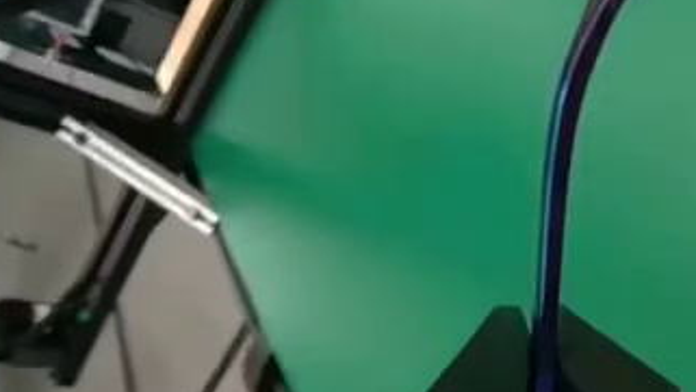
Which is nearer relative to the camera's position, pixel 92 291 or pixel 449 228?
pixel 449 228

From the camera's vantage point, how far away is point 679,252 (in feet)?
0.802

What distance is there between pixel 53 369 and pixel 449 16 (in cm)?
55.1

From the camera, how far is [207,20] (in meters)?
0.665

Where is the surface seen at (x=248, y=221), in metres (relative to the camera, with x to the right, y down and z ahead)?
(-0.070, 0.019, 0.531)

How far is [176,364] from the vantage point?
2653mm

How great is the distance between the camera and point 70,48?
8.627 feet

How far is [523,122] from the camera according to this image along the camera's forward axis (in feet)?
1.078

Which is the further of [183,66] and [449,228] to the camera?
[183,66]

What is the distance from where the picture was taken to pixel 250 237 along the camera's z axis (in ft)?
1.709

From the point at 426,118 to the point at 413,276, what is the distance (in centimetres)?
9.0

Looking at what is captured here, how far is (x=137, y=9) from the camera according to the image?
2.730 m

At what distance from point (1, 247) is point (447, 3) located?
17.592 ft

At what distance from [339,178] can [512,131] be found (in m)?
0.144

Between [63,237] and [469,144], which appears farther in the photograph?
[63,237]

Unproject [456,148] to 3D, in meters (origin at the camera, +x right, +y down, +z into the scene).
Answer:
(0.057, -0.025, 0.363)

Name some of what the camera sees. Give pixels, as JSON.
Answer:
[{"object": "held fork", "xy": [584, 48]}]

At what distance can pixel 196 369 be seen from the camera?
2519 millimetres
